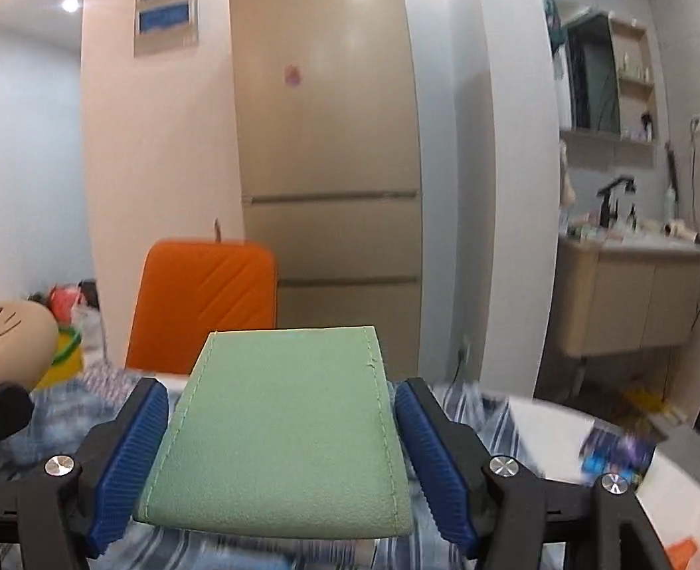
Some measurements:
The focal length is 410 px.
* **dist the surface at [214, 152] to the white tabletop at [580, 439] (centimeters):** 161.7
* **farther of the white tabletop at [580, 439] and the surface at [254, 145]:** surface at [254, 145]
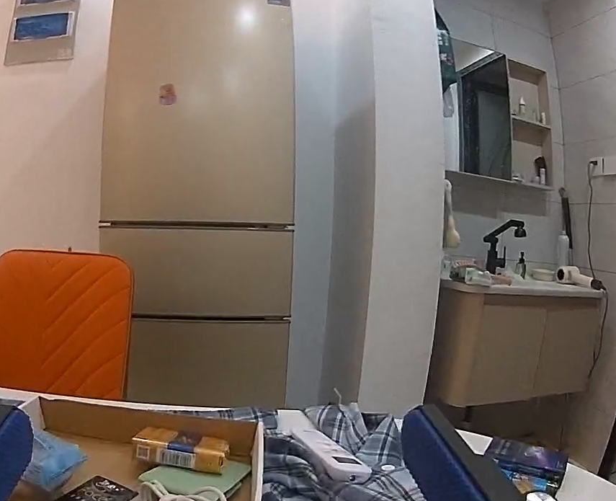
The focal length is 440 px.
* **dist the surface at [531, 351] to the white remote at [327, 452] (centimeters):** 135.5
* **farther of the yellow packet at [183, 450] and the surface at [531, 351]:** surface at [531, 351]
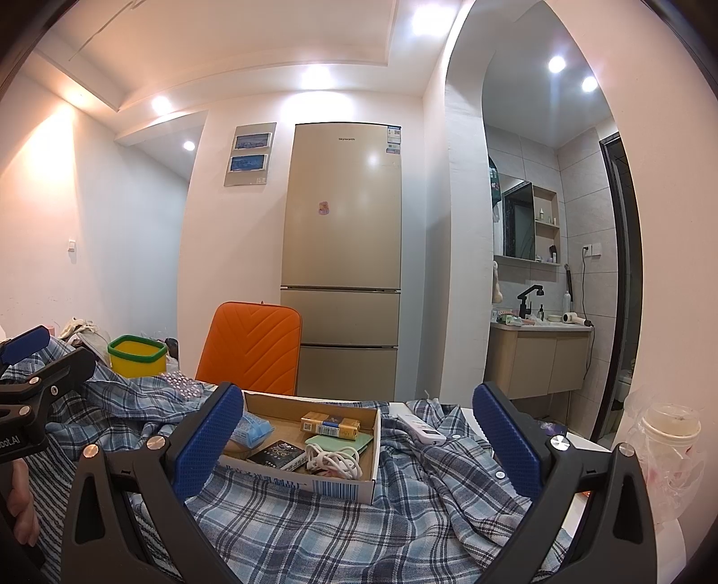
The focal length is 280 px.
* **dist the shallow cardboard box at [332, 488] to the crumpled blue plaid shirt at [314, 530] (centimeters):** 5.6
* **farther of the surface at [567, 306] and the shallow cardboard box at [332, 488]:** surface at [567, 306]
